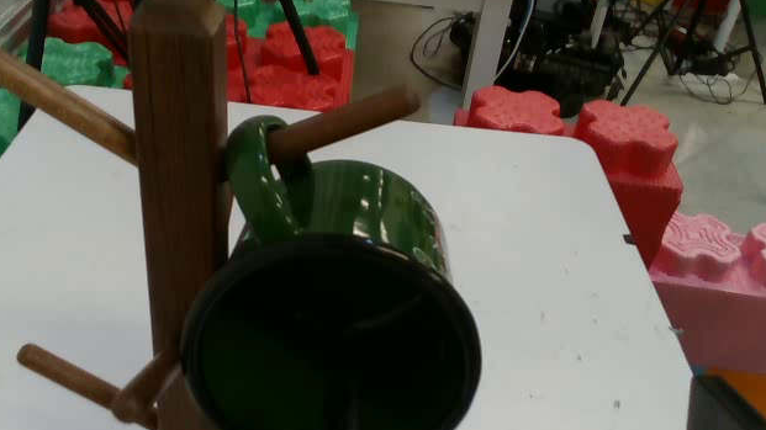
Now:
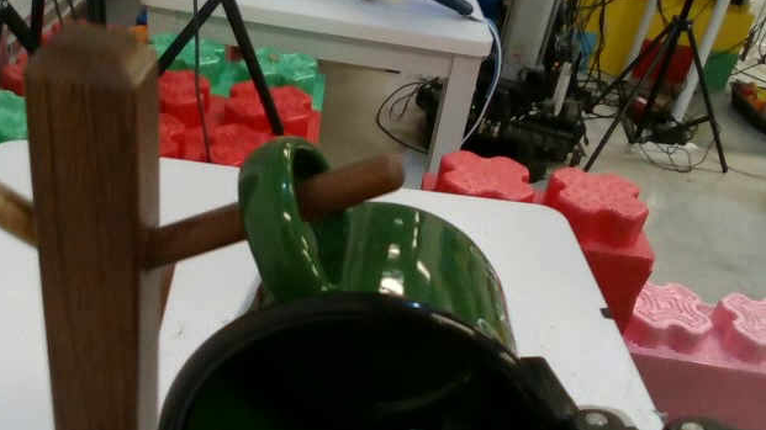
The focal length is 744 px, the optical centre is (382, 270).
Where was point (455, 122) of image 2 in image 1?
[488, 57]
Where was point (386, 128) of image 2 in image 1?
[420, 66]
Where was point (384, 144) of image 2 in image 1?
[418, 82]
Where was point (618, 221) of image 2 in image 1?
[647, 152]
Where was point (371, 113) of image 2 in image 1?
[406, 51]
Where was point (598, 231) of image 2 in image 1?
[627, 162]
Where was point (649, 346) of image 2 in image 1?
[677, 275]
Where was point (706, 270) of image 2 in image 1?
[743, 203]
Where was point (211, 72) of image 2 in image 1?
[247, 13]
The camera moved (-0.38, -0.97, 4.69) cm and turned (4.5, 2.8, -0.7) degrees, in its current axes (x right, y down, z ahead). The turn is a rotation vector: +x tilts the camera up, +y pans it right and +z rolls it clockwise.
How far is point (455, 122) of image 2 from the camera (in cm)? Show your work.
In image 1: (488, 57)
Lens distortion: small
With the camera's turn undone = (488, 57) rotated by (-4.5, -2.8, 0.7) degrees = (452, 121)
Shift in x = 452 - 455 = -3 px, too small to triangulate
Estimated depth: about 138.4 cm
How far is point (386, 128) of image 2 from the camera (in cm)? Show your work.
In image 1: (420, 66)
Lens distortion: small
With the camera's turn undone = (420, 66) rotated by (-4.5, -2.8, 0.7) degrees = (385, 128)
Shift in x = 385 - 386 = -1 px, too small to triangulate
Estimated depth: about 236.1 cm
